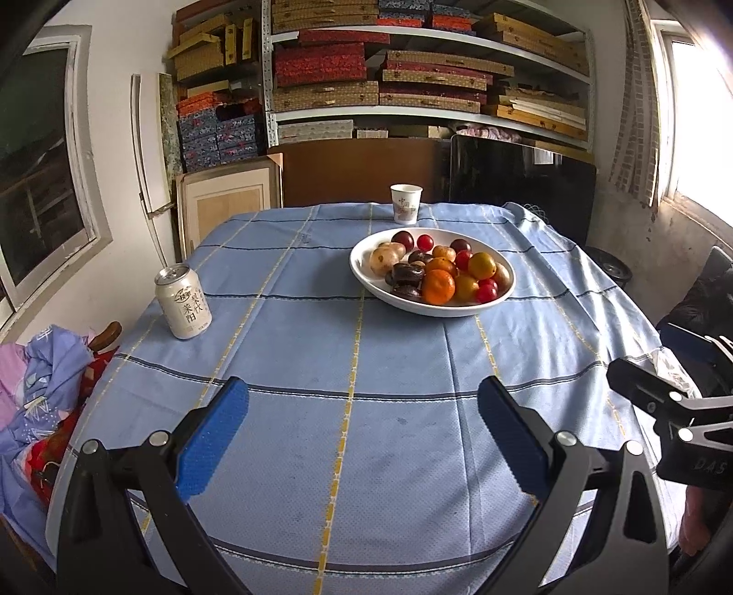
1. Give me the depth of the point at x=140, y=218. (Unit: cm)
108.4cm.
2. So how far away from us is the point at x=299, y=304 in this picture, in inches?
15.5in.
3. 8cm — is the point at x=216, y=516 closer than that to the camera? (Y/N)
N.
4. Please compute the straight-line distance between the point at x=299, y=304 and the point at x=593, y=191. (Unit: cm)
179.1cm.
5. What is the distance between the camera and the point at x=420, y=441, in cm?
22.2cm.
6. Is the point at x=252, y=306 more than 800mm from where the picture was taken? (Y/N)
N.
